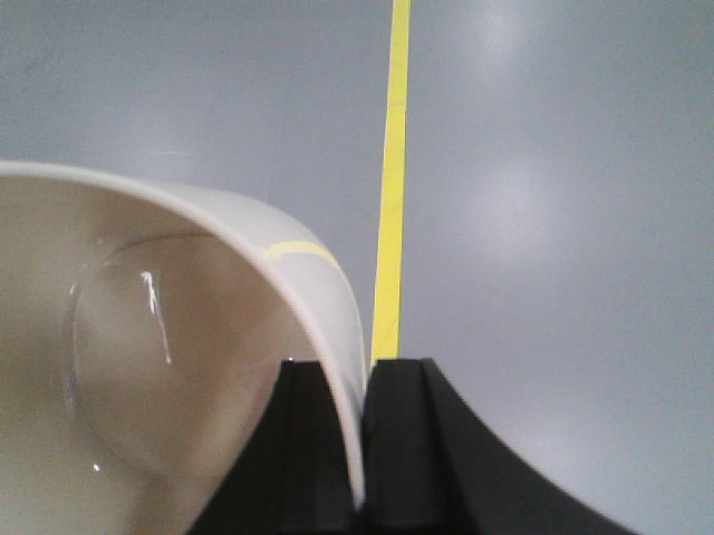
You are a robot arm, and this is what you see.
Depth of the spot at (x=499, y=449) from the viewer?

8.3 centimeters

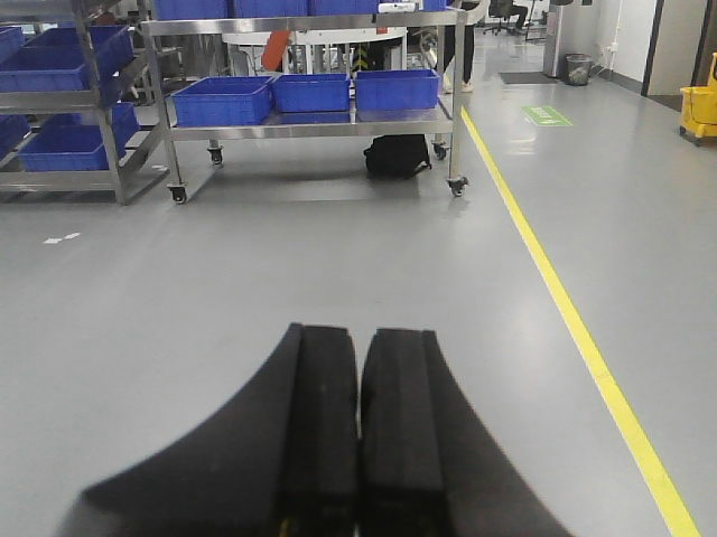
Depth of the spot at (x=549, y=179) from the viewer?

298.4 centimeters

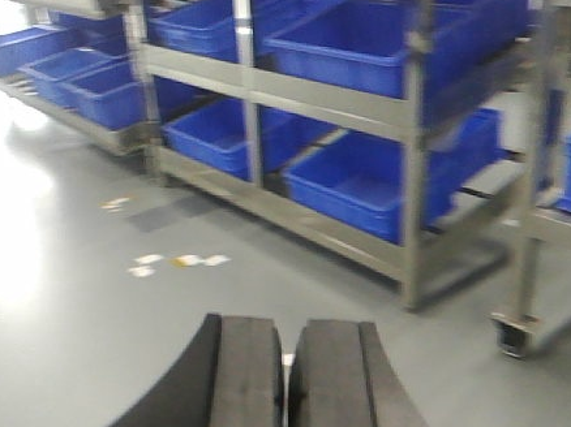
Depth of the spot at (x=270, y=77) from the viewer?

180.9 centimeters

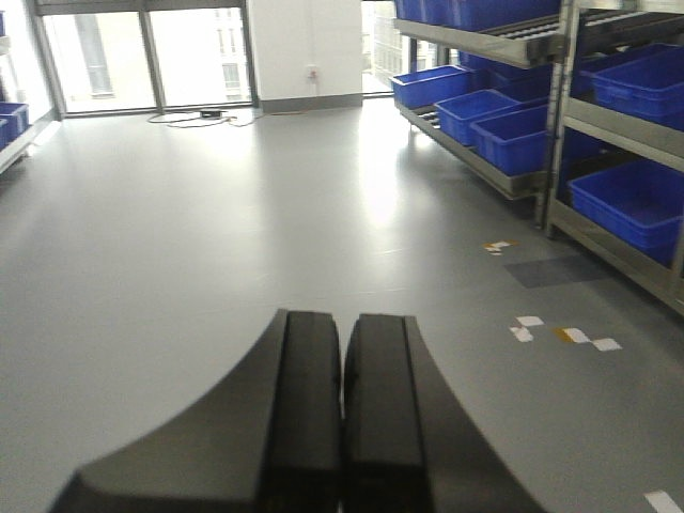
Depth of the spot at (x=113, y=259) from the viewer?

224.9 centimeters

